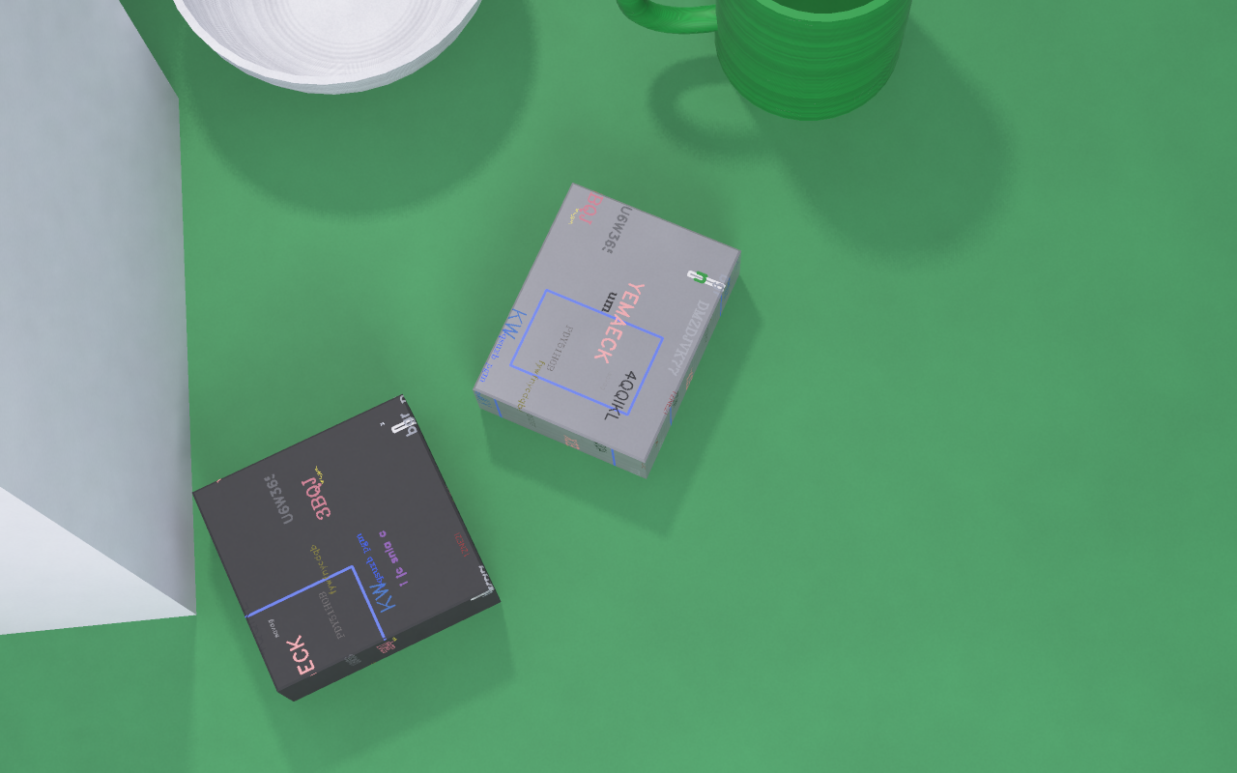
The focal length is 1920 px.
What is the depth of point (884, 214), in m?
0.713
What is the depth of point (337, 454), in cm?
66.4
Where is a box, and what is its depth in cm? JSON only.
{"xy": [608, 329], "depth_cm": 67.7}
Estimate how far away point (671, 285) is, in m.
0.680
